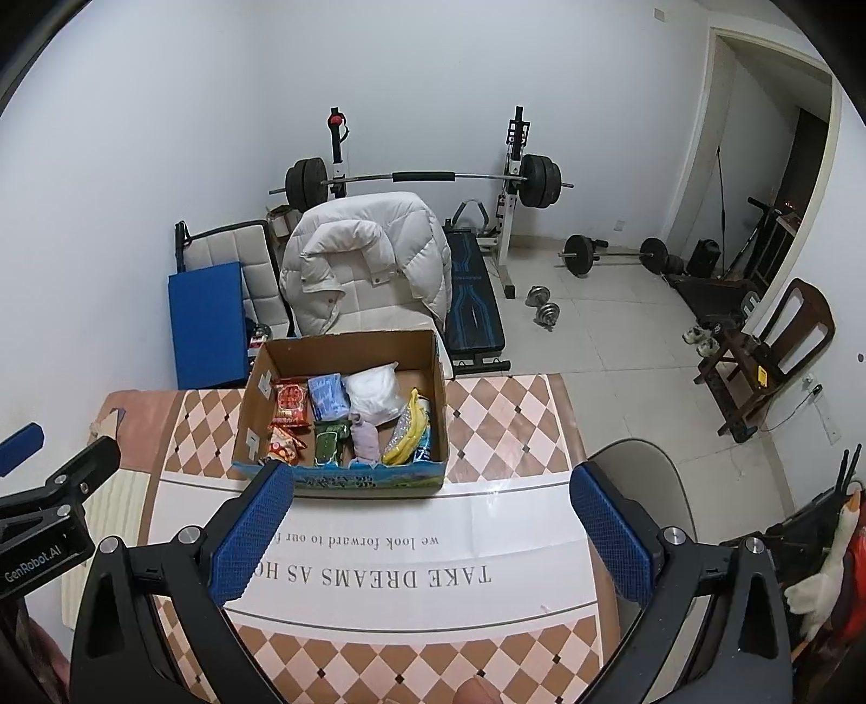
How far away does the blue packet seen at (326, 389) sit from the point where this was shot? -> Approximately 60.4 cm.
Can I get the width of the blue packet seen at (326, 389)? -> Around 6.8 cm, I'd say.
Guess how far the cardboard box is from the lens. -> 63.1 cm from the camera.
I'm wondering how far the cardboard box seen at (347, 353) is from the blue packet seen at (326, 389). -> The distance is about 8.2 cm.
